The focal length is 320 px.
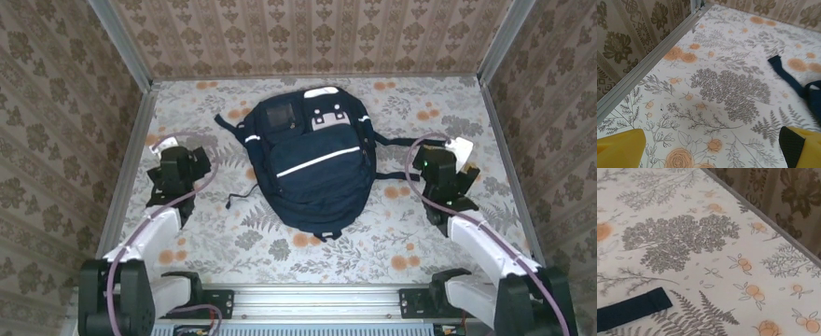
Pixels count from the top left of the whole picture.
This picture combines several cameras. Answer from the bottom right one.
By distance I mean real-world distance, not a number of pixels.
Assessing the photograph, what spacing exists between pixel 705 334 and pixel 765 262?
4.23 inches

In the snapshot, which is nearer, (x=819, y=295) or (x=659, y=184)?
(x=819, y=295)

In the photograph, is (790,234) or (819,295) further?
(790,234)

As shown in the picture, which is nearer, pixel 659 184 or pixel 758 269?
pixel 758 269

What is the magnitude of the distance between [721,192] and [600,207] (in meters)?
0.153

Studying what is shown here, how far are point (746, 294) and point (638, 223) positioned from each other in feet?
0.497

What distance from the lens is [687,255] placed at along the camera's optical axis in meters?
0.335

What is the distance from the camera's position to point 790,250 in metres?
0.349

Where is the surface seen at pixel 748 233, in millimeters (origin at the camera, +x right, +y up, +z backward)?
(42, 19, -366)

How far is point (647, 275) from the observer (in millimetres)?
311

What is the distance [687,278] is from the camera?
31.3 cm

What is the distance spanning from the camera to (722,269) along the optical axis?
0.325 metres

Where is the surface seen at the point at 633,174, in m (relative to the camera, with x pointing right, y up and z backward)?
(-0.104, 0.107, -0.441)

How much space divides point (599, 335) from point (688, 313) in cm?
8.1

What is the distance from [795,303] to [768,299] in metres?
0.024

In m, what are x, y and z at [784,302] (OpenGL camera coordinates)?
(0.068, -0.047, -0.300)

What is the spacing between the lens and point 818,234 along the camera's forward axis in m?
0.396

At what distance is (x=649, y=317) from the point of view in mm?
277

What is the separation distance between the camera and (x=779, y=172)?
0.414m

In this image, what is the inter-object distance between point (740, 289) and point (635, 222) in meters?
0.149

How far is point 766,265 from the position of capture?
332mm
